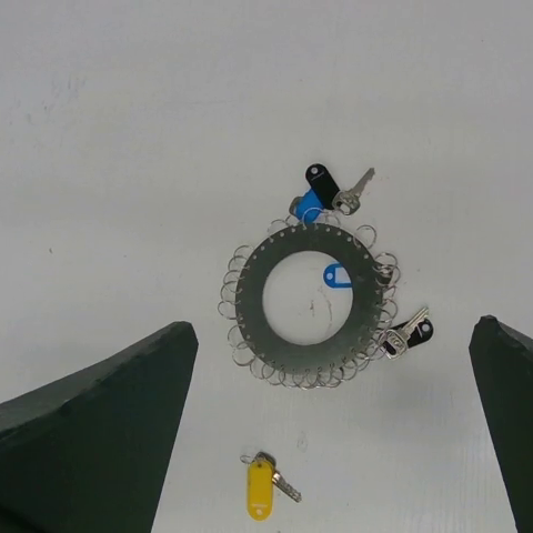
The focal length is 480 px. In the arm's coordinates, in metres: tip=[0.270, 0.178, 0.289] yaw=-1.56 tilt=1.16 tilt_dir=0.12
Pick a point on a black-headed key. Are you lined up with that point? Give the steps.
Black-headed key: pixel (321, 181)
Where the gripper would land if lowered vertically: (409, 373)
Offset right in the image: about -0.075 m
Offset up in the image: about 0.178 m
Image right, in the arm's axes = (cos(yaw), sin(yaw)) = (cos(-1.56), sin(-1.56)) = (0.011, -1.000)
Image up, in the arm's axes = (-sin(yaw), cos(yaw)) = (1.000, 0.011)
Move = offset right * image right + offset up * image up = -0.075 * (0.011, -1.000) + 0.178 * (1.000, 0.011) = (0.177, 0.077) m
Target = tip + move = (0.270, 0.178) + (0.177, 0.077) = (0.447, 0.255) m
Length of the move = sqrt(0.177^2 + 0.077^2) = 0.193 m
Lined up (within 0.02 m)? 0.193 >= 0.02, so no
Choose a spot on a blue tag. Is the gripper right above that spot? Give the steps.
Blue tag: pixel (332, 277)
Where the gripper would land if lowered vertically: (409, 373)
Offset right in the image: about -0.066 m
Offset up in the image: about 0.087 m
Image right, in the arm's axes = (cos(yaw), sin(yaw)) = (cos(-1.56), sin(-1.56)) = (0.011, -1.000)
Image up, in the arm's axes = (-sin(yaw), cos(yaw)) = (1.000, 0.011)
Move = offset right * image right + offset up * image up = -0.066 * (0.011, -1.000) + 0.087 * (1.000, 0.011) = (0.086, 0.067) m
Target = tip + move = (0.270, 0.178) + (0.086, 0.067) = (0.356, 0.245) m
Length of the move = sqrt(0.086^2 + 0.067^2) = 0.109 m
Lined up (within 0.02 m)? 0.109 >= 0.02, so no
